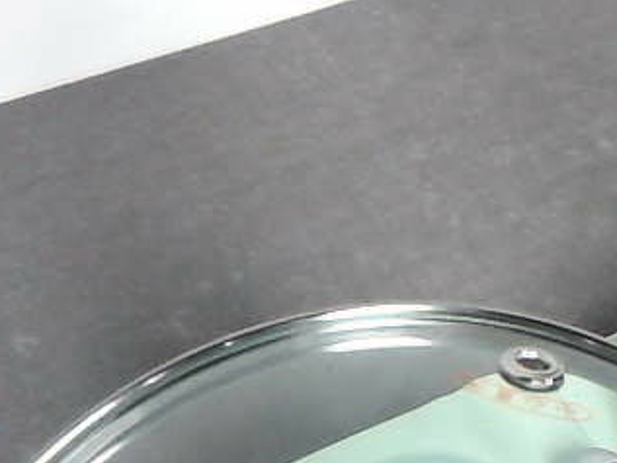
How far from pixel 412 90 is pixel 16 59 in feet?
0.856

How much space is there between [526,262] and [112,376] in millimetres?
245

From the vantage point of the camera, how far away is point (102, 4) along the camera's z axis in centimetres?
62.0

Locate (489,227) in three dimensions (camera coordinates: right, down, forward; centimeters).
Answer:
(11.2, -0.3, 54.4)

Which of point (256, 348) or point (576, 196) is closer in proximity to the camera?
point (256, 348)

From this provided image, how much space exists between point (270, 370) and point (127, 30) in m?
0.502

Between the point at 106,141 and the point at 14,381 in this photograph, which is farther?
the point at 106,141

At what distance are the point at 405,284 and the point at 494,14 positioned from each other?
270 mm

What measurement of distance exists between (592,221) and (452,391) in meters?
0.398

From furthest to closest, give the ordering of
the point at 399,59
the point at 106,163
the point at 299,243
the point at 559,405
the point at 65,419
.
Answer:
1. the point at 399,59
2. the point at 106,163
3. the point at 299,243
4. the point at 65,419
5. the point at 559,405

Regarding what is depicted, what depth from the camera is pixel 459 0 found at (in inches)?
27.43

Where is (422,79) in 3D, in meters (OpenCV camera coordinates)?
(0.082, -0.109, 0.640)

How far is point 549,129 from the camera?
0.598 m

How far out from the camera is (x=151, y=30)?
0.649 m

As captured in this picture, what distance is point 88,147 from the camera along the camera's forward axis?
60.9cm

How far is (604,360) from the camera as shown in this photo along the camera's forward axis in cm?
17.3

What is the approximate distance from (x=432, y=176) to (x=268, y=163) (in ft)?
0.352

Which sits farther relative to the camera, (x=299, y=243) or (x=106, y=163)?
(x=106, y=163)

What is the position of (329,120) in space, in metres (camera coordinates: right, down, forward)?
(0.015, -0.076, 0.617)

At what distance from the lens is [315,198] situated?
0.570 m

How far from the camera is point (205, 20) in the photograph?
0.663 meters

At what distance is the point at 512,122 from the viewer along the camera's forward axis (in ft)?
1.986

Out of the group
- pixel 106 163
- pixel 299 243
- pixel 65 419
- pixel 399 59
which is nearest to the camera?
pixel 65 419
